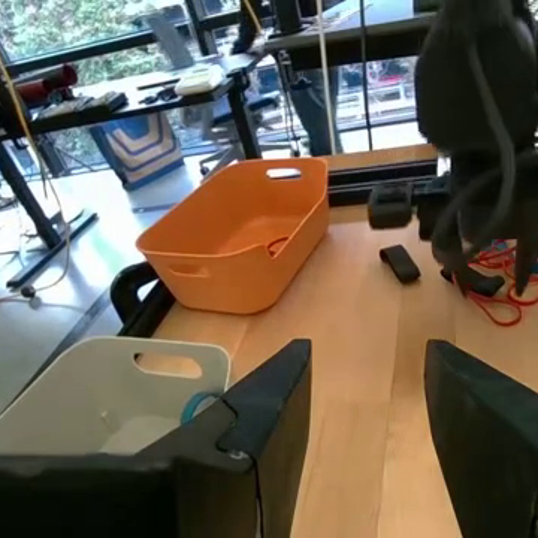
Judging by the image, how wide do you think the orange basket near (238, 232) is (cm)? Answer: Close to 21.7 centimeters.
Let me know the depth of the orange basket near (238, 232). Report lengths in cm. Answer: Its depth is about 59.6 centimeters.
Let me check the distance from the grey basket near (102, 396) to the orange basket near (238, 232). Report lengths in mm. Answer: Roughly 284 millimeters in a straight line.
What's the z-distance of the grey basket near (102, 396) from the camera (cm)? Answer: 35.7 centimeters, roughly.
